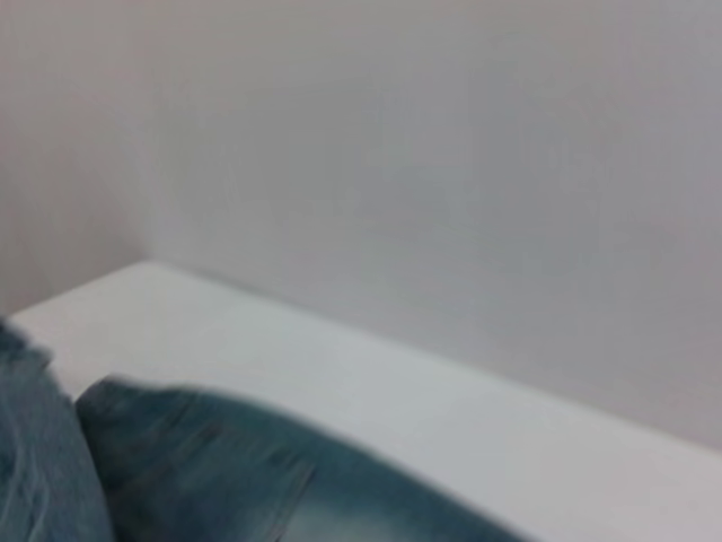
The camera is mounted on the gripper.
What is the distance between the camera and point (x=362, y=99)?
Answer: 51.1 cm
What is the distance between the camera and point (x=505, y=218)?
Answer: 46.1 cm
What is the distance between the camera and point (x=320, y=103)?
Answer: 54.3 cm
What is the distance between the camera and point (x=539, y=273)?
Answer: 45.9 cm
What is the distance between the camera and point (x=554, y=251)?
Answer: 44.5 cm
